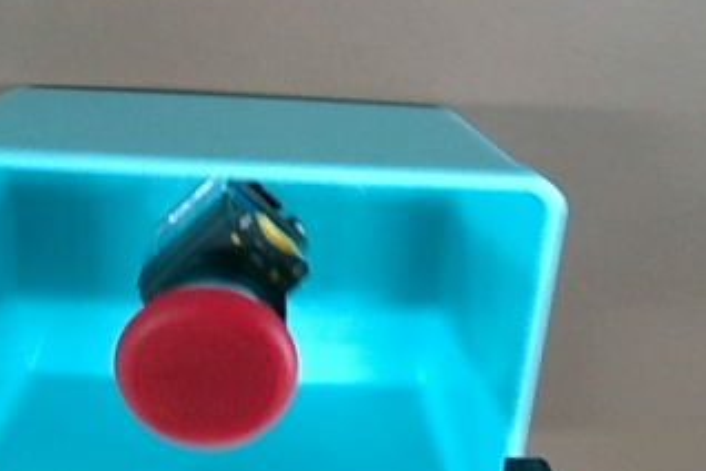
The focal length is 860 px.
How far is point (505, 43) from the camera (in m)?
0.236
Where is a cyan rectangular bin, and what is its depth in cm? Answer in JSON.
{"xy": [7, 221], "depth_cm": 24.6}
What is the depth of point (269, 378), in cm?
17.7
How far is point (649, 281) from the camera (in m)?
0.262
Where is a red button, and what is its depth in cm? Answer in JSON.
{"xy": [205, 358], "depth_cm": 17.5}
